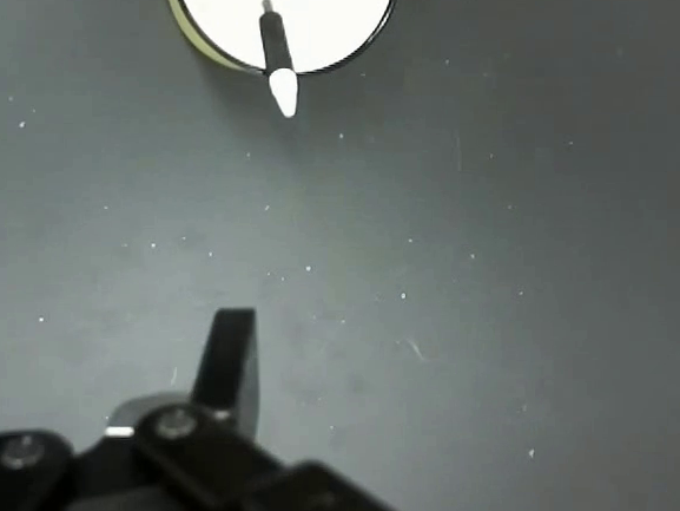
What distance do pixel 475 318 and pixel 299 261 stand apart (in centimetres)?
10.8

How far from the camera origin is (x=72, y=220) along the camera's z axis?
1.389ft

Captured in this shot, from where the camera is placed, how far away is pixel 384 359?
48.1 centimetres

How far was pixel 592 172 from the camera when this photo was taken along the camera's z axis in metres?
0.497

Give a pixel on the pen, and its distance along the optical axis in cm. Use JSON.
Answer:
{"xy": [275, 44], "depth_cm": 34.2}

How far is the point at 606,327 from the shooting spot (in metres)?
0.515

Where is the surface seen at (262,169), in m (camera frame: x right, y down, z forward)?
(-0.040, -0.044, 0.444)

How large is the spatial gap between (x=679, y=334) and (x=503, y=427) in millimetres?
125

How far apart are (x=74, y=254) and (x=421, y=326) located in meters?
0.190

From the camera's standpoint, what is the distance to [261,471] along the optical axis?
0.334ft

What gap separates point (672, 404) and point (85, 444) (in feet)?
1.144

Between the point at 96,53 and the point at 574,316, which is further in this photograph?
the point at 574,316

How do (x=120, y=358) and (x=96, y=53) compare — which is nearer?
(x=96, y=53)

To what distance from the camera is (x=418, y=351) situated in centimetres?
48.6

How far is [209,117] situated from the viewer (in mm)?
433

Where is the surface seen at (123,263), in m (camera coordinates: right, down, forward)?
(-0.109, 0.004, 0.434)

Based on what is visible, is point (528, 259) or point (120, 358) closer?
point (120, 358)

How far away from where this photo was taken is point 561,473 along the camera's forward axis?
0.525 m
